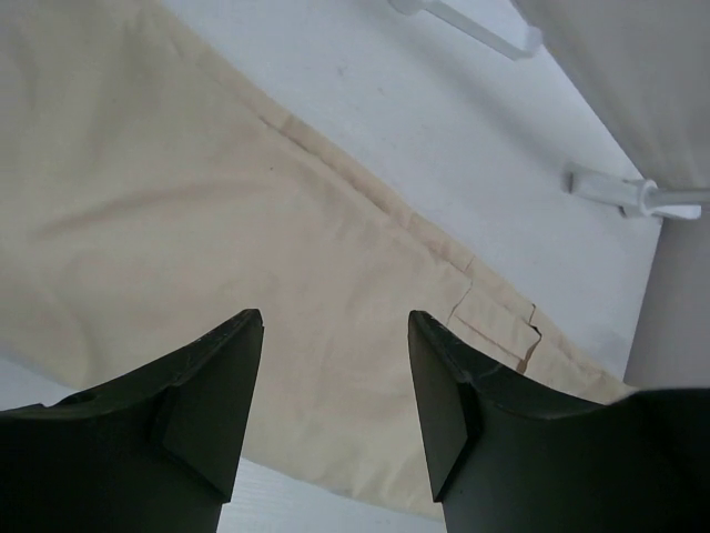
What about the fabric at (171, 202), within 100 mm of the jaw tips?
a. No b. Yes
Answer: a
